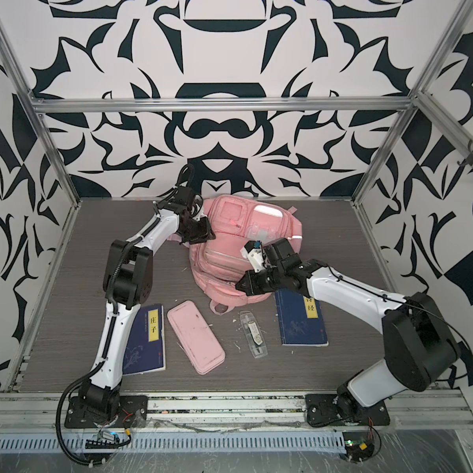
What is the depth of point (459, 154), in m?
0.76
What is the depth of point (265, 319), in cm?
91.6
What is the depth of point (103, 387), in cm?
65.2
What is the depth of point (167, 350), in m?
0.85
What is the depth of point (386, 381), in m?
0.55
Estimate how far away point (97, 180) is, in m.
1.22
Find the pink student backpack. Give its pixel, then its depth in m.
(218, 266), 0.978 m
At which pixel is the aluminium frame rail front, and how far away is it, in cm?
(0, 410), 76.7 cm
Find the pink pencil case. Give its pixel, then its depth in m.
(185, 319), 0.893 m
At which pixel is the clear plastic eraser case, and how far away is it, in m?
(255, 337), 0.866 m
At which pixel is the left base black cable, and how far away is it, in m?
(58, 413), 0.705 m
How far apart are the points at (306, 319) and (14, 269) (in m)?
0.89
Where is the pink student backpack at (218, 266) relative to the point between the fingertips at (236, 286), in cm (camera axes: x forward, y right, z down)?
9.8, -4.8, -4.6
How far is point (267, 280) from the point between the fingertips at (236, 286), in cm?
14.1
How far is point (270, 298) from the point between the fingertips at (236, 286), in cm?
15.4
